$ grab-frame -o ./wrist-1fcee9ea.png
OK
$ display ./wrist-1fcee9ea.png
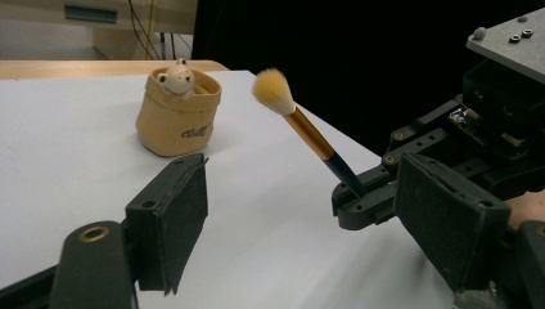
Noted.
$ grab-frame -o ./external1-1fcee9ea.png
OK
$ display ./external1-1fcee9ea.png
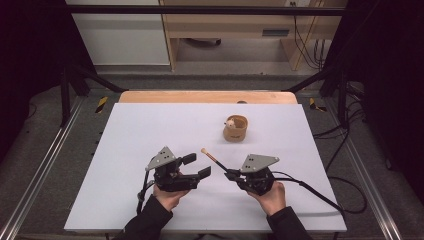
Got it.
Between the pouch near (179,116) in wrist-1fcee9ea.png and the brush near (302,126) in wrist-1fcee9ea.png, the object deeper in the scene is the pouch.
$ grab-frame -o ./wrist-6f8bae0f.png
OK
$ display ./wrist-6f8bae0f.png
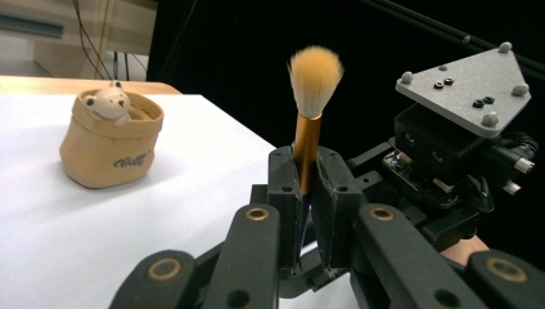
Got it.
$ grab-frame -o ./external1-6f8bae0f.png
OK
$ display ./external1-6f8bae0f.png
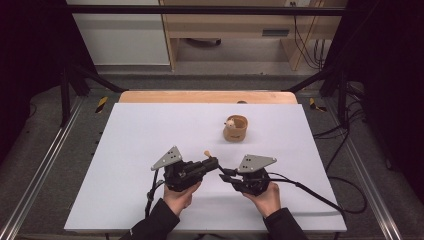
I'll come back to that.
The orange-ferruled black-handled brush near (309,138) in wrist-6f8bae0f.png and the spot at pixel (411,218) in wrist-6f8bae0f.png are 9.3 centimeters apart.
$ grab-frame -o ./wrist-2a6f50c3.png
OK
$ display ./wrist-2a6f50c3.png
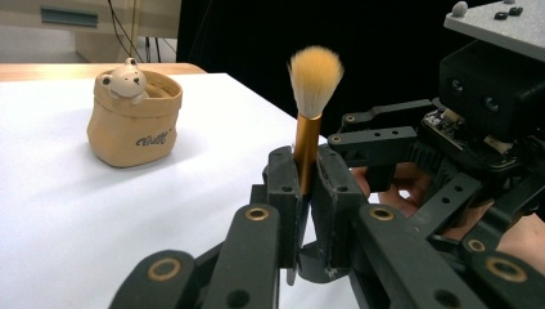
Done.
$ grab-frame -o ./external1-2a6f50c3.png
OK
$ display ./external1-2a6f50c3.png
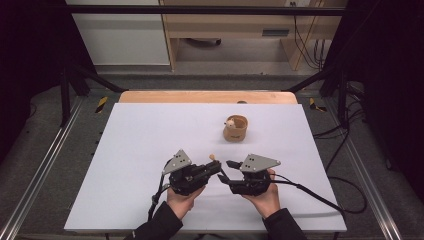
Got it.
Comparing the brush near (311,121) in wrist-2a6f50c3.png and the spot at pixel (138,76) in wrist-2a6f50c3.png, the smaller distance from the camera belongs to the brush near (311,121) in wrist-2a6f50c3.png.
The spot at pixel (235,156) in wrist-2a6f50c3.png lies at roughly 35.8 centimeters from the camera.
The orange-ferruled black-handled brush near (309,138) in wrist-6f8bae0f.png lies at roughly 9.6 centimeters from the camera.
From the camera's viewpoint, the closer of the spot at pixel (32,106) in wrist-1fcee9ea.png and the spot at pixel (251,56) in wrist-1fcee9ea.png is the spot at pixel (32,106) in wrist-1fcee9ea.png.
